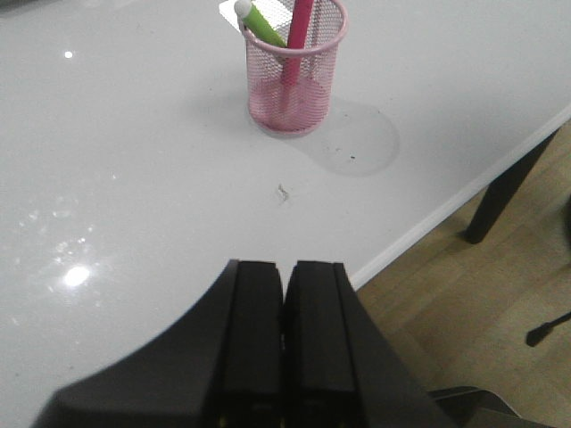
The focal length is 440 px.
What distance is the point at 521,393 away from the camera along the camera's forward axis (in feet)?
3.320

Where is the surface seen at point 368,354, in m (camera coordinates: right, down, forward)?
(0.015, 0.029, 0.078)

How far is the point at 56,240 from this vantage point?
0.353m

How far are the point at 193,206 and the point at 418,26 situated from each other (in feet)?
1.112

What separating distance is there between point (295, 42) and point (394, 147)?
0.434ft

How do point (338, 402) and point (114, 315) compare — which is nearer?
point (338, 402)

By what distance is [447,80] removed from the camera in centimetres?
46.2

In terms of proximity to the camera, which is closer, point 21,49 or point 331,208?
point 331,208

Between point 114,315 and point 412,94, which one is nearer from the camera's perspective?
point 114,315

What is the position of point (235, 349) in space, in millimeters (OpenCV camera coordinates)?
(-9, 28, 80)

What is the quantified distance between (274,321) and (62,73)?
18.12 inches

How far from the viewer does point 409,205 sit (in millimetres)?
377

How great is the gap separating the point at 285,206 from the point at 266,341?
0.292m

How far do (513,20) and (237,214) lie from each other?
0.409 m

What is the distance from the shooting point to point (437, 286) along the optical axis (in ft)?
3.776

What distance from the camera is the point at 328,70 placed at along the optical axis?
0.368 metres

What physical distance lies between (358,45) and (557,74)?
214mm

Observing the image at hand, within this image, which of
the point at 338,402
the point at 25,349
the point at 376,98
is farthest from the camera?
the point at 376,98

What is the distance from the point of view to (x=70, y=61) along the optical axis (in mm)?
468

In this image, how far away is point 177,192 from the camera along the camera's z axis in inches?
14.98

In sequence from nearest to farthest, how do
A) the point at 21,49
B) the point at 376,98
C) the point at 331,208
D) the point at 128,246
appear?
the point at 128,246
the point at 331,208
the point at 376,98
the point at 21,49

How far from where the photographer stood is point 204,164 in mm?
397

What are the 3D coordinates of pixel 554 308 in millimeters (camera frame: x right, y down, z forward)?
(684, 291, 1125)
